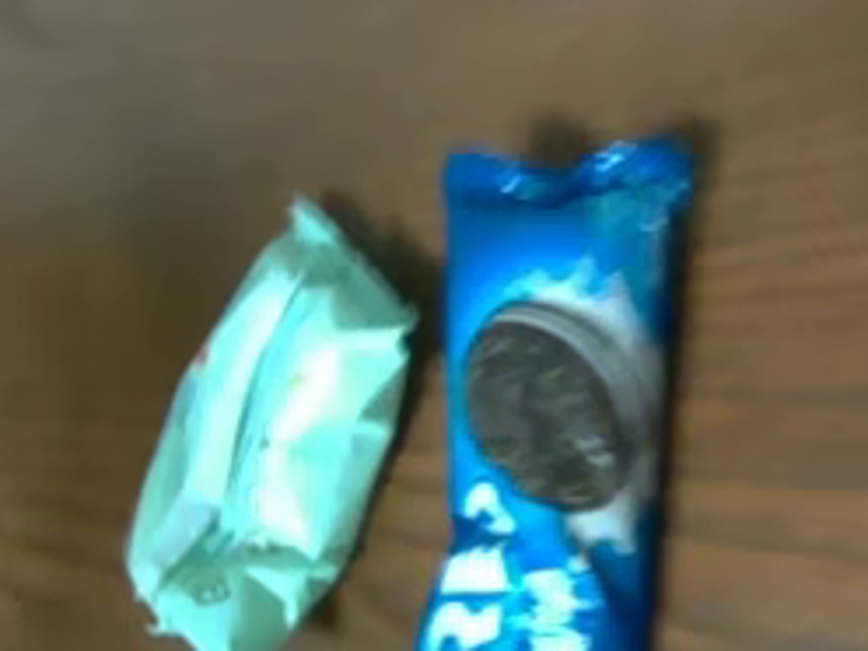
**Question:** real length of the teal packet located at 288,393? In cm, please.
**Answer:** 11.3

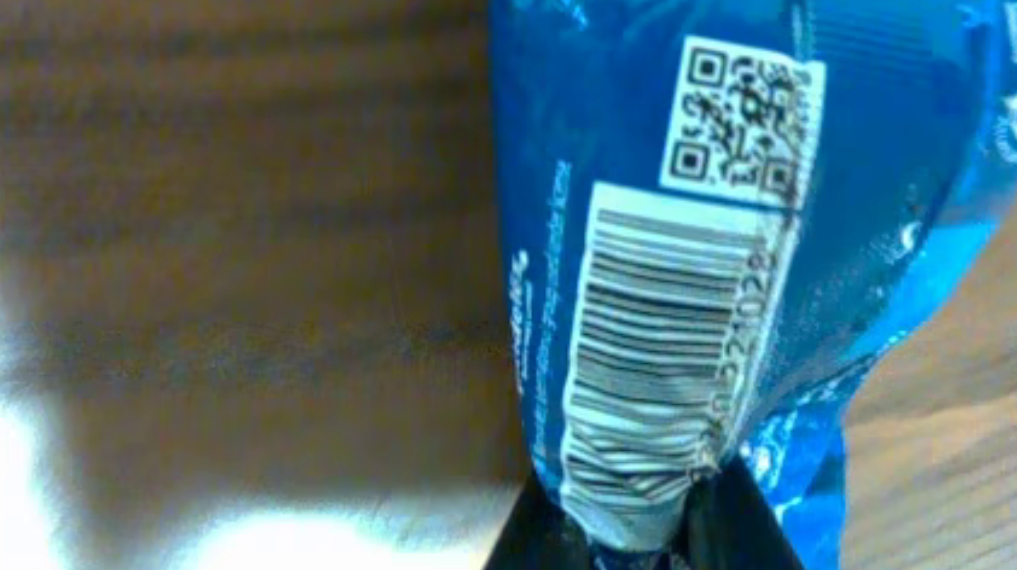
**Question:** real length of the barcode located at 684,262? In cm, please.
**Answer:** 3.3

